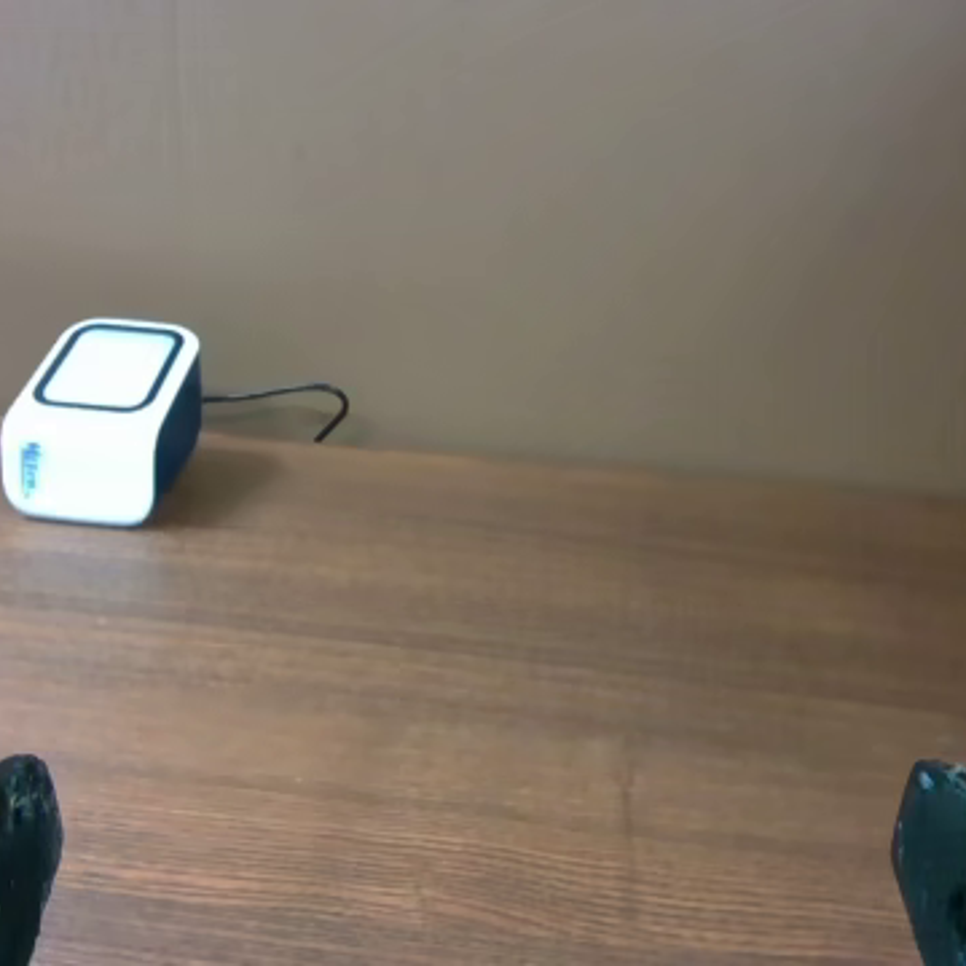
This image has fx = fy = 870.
the scanner at (108, 425) L/R of the fingertips: left
gripper approach offset of the scanner at (108, 425): 0.38 m
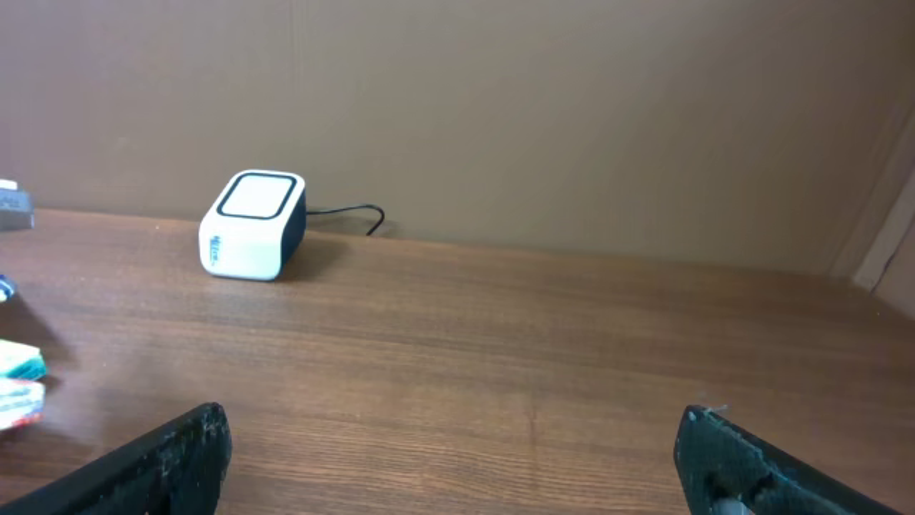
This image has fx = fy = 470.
the scanner at (256, 226) L/R of the fingertips: left
gripper approach offset of the scanner at (256, 226): 0.38 m
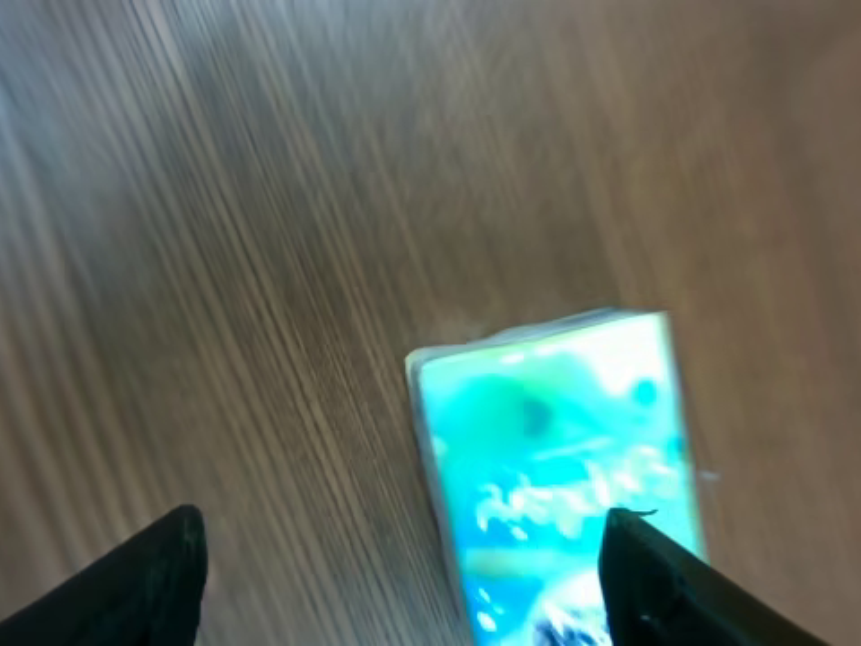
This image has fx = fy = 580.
the teal packet at (555, 456) L/R of the fingertips: right
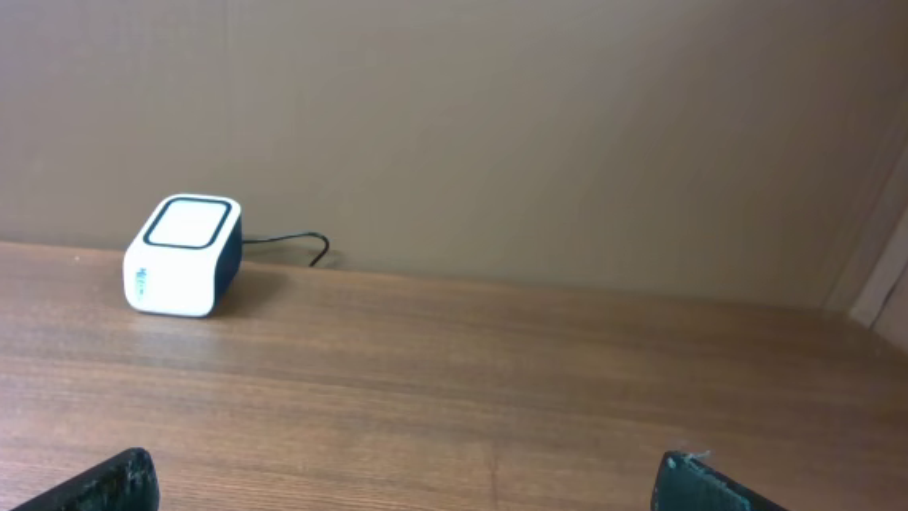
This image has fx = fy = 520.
the scanner at (185, 257) L/R of the fingertips: left
